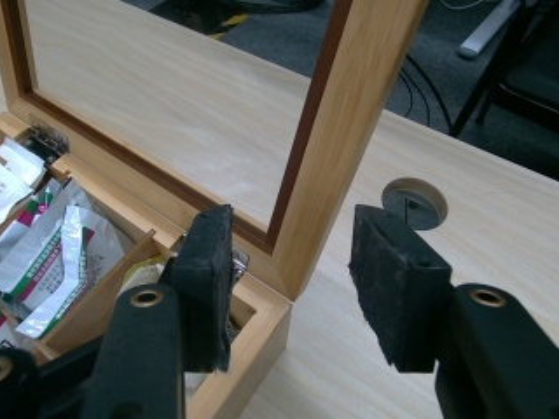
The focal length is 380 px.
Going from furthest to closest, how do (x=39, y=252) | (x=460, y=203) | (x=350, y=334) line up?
(x=460, y=203), (x=350, y=334), (x=39, y=252)

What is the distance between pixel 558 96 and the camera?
0.708m

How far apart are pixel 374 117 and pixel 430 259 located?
0.213ft

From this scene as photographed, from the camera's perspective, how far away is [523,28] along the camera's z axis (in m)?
0.734

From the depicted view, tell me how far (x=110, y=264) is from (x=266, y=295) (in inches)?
3.52

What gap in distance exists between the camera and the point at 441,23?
1575 mm

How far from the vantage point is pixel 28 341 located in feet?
0.548

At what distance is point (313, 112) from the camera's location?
13.1 cm

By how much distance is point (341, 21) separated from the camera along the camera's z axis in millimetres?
114

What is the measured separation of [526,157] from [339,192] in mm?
1270

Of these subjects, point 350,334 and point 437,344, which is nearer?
point 437,344

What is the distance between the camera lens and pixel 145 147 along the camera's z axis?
20.5 centimetres

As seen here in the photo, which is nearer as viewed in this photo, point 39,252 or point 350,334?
point 39,252

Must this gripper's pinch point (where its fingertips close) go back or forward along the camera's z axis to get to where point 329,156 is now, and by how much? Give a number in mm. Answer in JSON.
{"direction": "forward", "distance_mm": 22}

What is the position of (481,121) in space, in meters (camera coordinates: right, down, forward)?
(0.637, -0.279, 1.229)

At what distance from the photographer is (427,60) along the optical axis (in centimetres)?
143.8

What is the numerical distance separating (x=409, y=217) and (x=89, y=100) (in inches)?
9.42

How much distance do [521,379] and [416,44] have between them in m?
1.663

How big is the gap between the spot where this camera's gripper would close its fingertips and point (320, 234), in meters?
0.043

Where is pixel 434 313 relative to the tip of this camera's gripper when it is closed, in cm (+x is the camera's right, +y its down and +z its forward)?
(2.6, 1.3, -4.0)

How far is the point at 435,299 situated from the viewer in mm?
72

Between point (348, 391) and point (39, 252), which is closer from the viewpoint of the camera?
point (39, 252)

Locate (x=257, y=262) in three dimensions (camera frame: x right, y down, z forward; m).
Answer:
(-0.010, 0.025, 0.178)

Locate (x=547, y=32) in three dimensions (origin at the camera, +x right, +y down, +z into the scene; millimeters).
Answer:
(548, -363, 800)

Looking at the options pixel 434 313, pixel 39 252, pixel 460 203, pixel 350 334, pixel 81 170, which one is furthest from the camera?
pixel 460 203

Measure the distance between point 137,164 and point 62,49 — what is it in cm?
8.8

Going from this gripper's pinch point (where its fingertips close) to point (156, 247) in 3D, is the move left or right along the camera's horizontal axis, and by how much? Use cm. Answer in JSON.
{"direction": "left", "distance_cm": 6.7}
